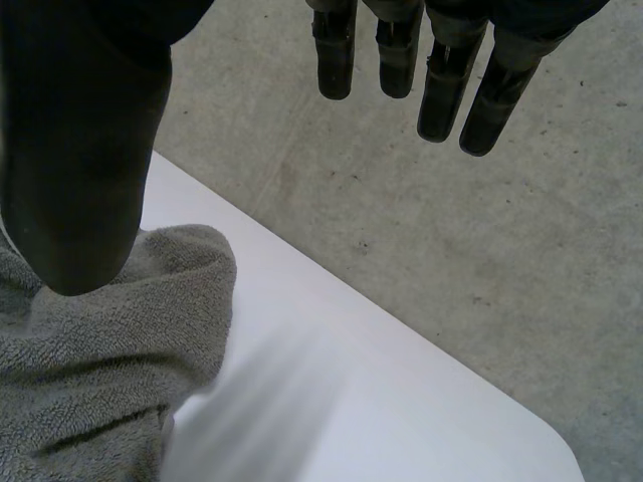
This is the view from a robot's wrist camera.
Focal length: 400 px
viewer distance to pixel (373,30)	0.612 m
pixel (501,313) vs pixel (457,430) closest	pixel (457,430)
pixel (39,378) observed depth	0.219 m
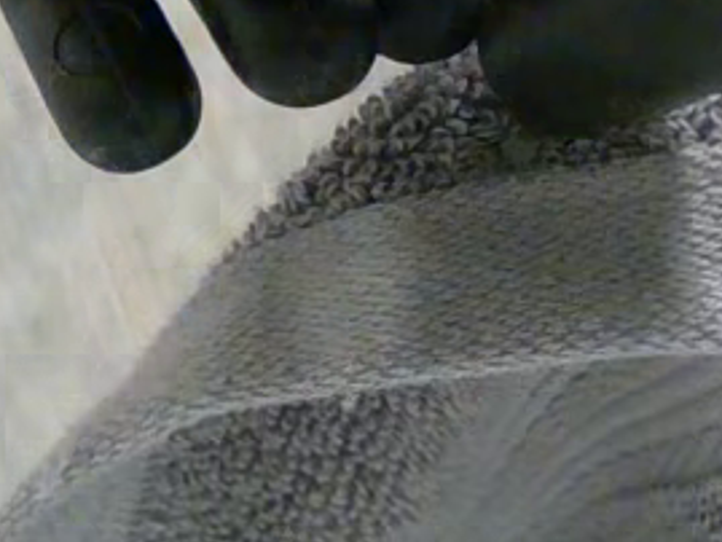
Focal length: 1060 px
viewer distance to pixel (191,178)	0.577 m
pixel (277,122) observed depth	0.596 m
